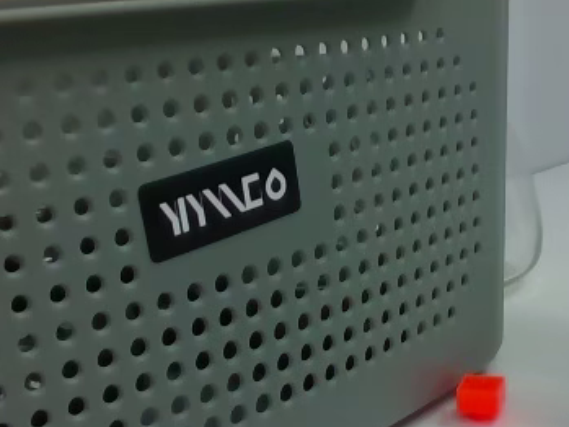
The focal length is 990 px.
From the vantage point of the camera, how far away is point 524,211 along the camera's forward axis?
555 mm

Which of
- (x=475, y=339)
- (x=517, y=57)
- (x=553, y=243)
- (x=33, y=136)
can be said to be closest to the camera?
(x=33, y=136)

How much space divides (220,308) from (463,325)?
0.427 ft

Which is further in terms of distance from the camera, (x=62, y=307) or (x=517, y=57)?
(x=517, y=57)

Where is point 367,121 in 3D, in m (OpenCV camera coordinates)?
(0.027, -0.030, 0.324)

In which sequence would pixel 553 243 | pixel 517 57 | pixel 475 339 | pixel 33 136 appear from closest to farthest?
pixel 33 136 → pixel 475 339 → pixel 553 243 → pixel 517 57

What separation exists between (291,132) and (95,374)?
0.306 feet

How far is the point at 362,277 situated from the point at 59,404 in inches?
4.56

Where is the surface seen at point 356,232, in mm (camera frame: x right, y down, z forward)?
(23, 6, 324)

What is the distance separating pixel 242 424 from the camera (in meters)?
0.294

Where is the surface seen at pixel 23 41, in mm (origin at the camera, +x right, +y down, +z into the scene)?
(-60, -40, 236)

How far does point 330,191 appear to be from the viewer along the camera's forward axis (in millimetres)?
313

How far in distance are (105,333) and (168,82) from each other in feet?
0.224

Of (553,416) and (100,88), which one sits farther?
(553,416)

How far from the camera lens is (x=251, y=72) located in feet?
0.937

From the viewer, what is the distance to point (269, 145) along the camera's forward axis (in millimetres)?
292

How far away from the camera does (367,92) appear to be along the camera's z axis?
323mm

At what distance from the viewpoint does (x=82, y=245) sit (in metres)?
0.253

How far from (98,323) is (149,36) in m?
0.075

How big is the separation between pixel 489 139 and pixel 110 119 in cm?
17.6

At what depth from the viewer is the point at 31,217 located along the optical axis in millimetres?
243

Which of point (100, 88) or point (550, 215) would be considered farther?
point (550, 215)

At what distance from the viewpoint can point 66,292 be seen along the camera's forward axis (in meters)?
0.251
